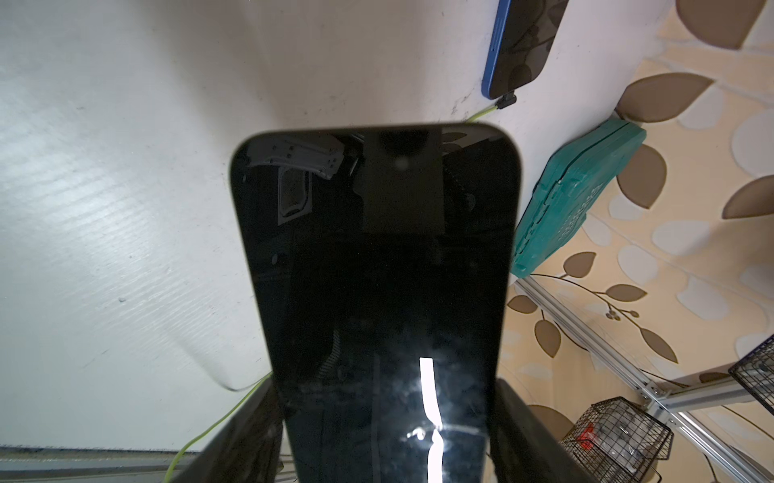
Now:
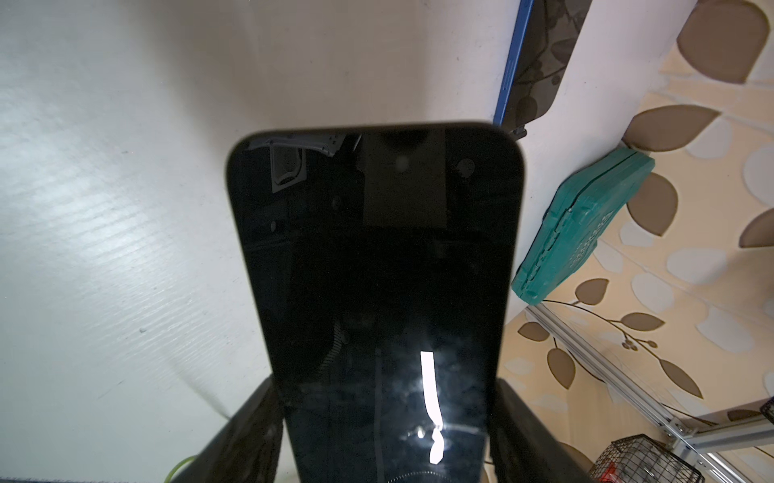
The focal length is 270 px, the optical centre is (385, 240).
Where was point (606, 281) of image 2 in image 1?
[593, 255]
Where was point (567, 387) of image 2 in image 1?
[553, 355]
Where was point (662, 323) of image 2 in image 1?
[644, 293]
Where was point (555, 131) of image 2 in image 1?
[546, 98]
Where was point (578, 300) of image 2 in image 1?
[566, 273]
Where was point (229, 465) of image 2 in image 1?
on the gripper
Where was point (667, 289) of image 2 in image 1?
[651, 261]
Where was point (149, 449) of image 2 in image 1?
[142, 417]
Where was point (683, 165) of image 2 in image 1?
[674, 136]
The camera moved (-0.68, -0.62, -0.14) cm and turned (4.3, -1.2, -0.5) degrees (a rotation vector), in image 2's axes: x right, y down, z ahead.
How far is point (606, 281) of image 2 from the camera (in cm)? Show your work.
In image 1: (593, 255)
Lens distortion: small
Corrected for the turn = (593, 255) rotated by (-4.3, 1.2, 0.5) degrees = (604, 278)
Disparity in y = 278 − 281 = -3 px, too small to triangulate
Estimated depth ≈ 60.9 cm
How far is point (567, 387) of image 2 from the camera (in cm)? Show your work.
In image 1: (553, 355)
Lens distortion: small, but non-square pixels can throw off triangulation
Estimated depth ≈ 70.8 cm
